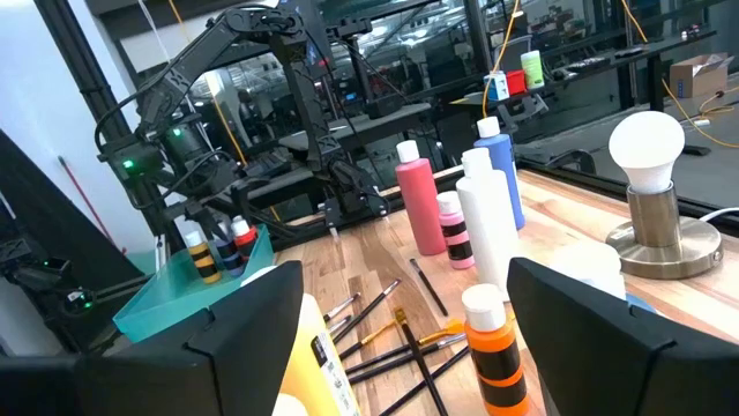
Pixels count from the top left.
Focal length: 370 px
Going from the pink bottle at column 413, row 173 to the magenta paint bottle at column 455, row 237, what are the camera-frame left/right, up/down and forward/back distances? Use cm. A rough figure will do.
right: 5 cm / down: 8 cm / back: 4 cm
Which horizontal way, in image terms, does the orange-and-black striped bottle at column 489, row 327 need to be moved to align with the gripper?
left
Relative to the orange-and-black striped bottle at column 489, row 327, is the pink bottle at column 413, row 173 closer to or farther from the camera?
farther
